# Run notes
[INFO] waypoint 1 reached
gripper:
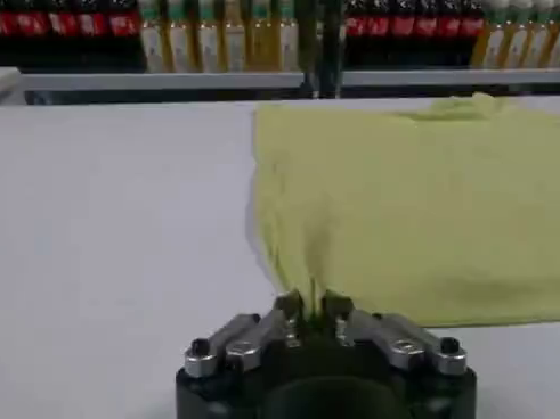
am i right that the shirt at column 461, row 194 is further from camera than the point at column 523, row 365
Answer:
Yes
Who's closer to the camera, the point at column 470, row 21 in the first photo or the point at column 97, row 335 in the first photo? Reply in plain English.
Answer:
Should be the point at column 97, row 335 in the first photo.
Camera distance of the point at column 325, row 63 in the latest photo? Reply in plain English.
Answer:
It's roughly 98 centimeters from the lens.
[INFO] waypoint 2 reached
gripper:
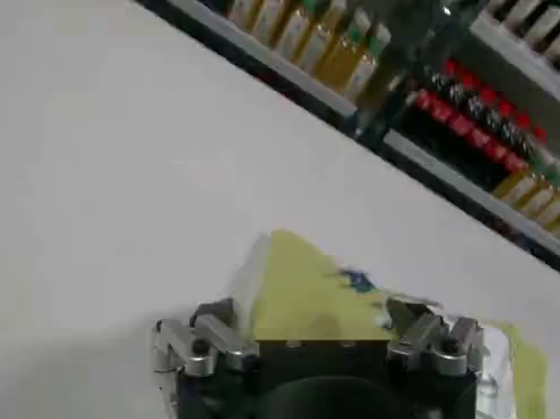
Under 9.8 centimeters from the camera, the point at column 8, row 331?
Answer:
No
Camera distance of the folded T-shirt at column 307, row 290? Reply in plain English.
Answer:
Estimated at 28 centimeters.
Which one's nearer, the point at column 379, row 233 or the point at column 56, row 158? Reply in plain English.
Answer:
The closer one is the point at column 56, row 158.
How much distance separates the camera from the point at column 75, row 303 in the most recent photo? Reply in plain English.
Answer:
Approximately 18 centimeters.
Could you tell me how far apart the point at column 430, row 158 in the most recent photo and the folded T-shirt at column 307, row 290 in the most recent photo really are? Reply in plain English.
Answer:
It's about 97 centimeters.
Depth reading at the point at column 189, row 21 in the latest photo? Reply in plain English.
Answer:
119 centimeters or so.
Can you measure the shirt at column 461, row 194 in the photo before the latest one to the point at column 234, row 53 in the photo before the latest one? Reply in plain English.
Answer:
Approximately 86 centimeters.
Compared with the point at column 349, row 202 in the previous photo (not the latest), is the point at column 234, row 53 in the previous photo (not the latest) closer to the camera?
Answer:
No
